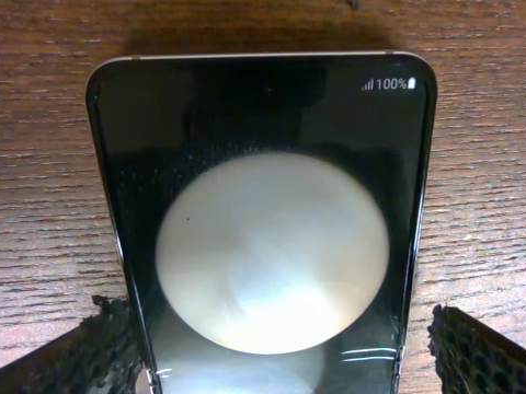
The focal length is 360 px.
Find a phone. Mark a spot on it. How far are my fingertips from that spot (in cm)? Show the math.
Where the fingertips would meet: pixel (291, 323), depth: about 9.5 cm
Phone: pixel (198, 118), depth: about 7.3 cm
Forward = object depth - fingertip depth = 7.3 - 9.5 = -2.2 cm
Right of the fingertips: about -1.9 cm
Down from the fingertips: about -5.0 cm
Straight-line distance = sqrt(forward^2 + right^2 + down^2) = sqrt((-2.2)^2 + (-1.9)^2 + (-5.0)^2) = 5.8 cm
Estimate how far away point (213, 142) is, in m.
0.07
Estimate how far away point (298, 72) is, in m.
0.07
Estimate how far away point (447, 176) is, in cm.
8.8
